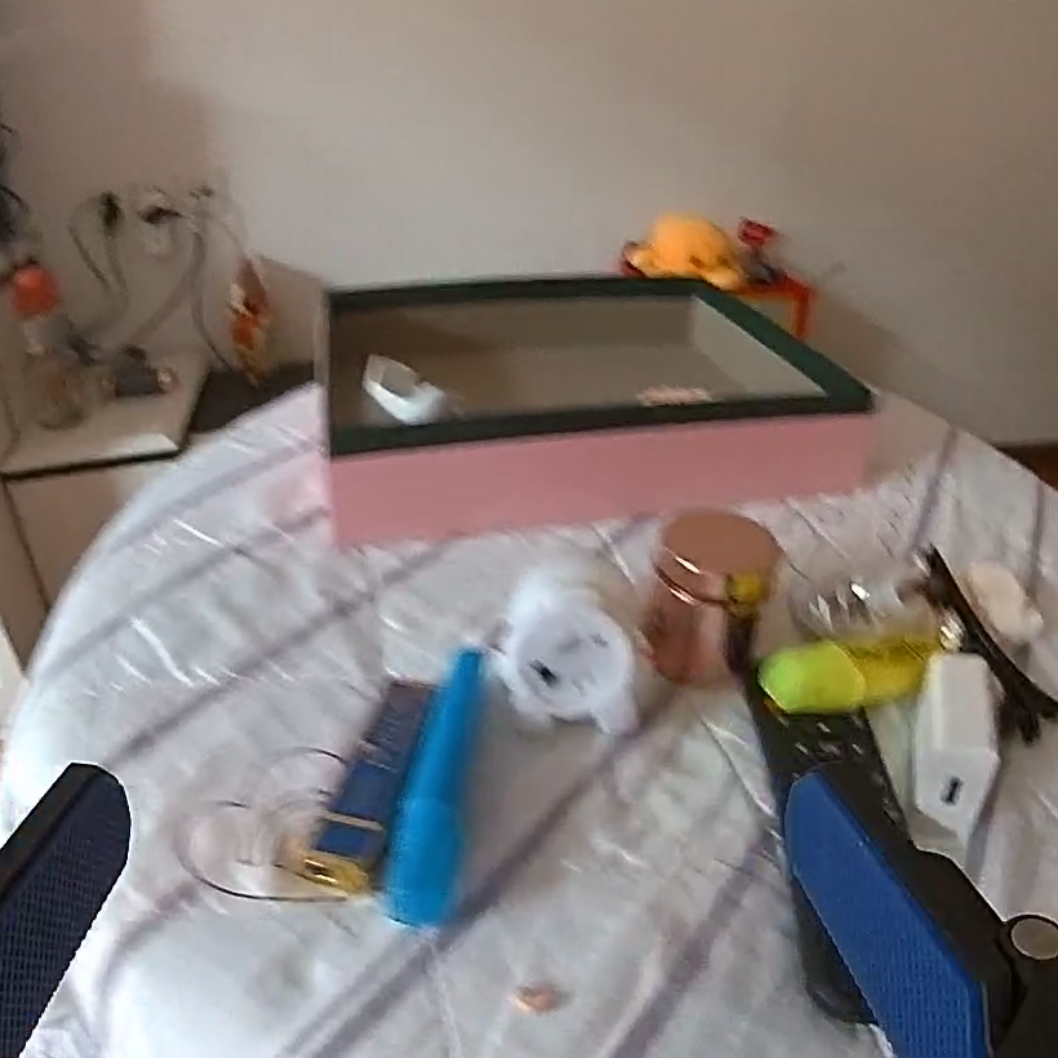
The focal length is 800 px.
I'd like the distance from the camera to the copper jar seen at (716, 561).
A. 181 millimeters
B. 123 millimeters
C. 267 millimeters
C.
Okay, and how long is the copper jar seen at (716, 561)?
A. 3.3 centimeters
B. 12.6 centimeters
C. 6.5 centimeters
C.
